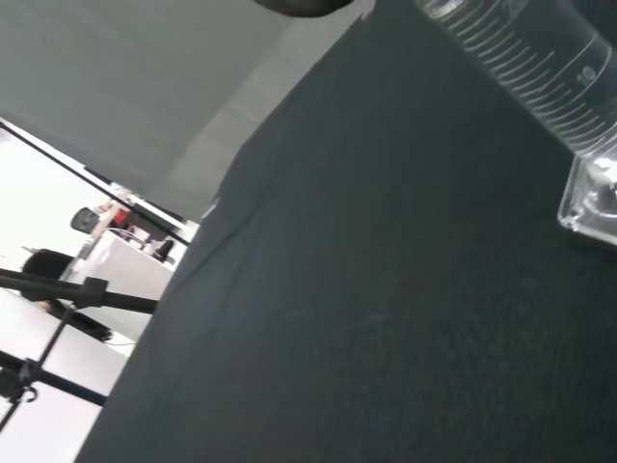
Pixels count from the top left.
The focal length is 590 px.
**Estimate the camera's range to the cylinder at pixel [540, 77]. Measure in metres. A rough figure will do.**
Depth: 0.16 metres.

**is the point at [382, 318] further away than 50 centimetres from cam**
nope

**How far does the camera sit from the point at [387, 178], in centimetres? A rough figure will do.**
Maybe 35 centimetres.

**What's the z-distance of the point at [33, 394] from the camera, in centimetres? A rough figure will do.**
Maybe 83 centimetres.

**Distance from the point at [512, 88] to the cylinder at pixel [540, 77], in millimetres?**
Approximately 9 millimetres.

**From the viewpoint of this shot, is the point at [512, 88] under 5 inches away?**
nope

